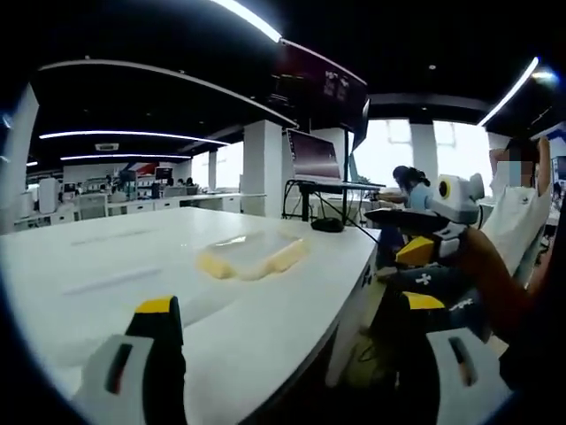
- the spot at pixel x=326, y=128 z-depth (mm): 4674
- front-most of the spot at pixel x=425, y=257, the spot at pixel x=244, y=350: spot at pixel x=244, y=350
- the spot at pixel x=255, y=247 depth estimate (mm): 378
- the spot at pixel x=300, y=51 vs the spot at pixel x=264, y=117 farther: spot at pixel x=264, y=117
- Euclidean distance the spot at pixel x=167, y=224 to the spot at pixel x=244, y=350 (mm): 626
